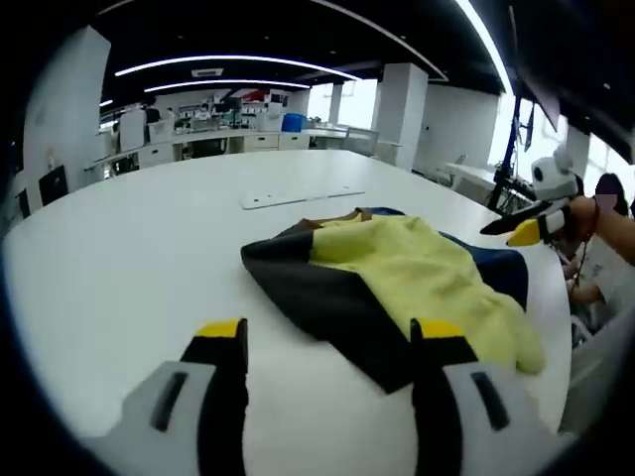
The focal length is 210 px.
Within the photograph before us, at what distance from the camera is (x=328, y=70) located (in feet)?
14.388

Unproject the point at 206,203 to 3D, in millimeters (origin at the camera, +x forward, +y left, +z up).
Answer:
(365, 238, 60)

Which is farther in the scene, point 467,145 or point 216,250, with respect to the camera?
point 467,145

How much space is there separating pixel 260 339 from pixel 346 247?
0.148m

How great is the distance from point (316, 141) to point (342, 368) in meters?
3.411

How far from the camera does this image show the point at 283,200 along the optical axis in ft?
1.339

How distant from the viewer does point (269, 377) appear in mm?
125

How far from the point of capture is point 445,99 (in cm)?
360.5

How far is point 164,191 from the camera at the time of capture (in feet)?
1.331

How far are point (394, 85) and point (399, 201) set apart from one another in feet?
14.625

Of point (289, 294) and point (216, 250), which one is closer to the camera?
point (289, 294)

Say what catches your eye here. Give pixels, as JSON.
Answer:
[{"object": "round white table", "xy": [129, 258]}]

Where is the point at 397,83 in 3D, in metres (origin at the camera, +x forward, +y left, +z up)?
(3.387, -1.489, 3.168)

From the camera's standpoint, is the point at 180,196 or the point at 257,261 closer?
the point at 257,261

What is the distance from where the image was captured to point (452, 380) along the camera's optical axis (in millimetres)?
52

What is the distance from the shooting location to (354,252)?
0.844 ft

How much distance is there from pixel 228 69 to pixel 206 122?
3.208 meters

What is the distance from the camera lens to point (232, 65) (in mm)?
3933
